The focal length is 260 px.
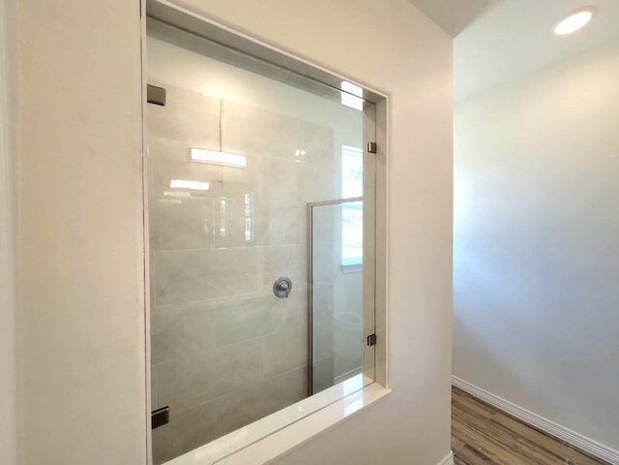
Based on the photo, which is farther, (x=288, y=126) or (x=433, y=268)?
(x=288, y=126)

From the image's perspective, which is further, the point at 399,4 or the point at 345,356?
the point at 345,356

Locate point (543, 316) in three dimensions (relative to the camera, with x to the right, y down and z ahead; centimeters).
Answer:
(166, 60, 188)

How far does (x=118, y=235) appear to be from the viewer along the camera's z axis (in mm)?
648

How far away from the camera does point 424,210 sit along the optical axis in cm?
137

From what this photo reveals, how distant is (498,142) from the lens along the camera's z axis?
2.11 metres

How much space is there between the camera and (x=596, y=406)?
1678 millimetres

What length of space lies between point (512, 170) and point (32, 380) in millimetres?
2709

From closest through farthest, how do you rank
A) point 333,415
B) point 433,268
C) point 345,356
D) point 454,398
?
point 333,415
point 433,268
point 345,356
point 454,398

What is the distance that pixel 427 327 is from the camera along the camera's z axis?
1420 millimetres

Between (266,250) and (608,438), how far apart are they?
2.44m

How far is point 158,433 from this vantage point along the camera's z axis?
1.01 meters

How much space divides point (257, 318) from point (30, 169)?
1.45 m

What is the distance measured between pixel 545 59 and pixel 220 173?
89.3 inches

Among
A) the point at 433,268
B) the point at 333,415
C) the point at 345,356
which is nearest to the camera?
the point at 333,415

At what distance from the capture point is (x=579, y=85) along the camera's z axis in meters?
1.70

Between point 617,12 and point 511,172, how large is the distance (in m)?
0.95

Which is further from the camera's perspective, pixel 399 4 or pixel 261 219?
pixel 261 219

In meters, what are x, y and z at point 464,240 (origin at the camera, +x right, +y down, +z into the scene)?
(1.38, 0.07, 2.35)

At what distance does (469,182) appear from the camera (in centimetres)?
231

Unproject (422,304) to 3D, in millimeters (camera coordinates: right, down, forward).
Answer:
(591, 378, 1383)

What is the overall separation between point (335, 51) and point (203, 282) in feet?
4.45

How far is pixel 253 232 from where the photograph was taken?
1754 mm
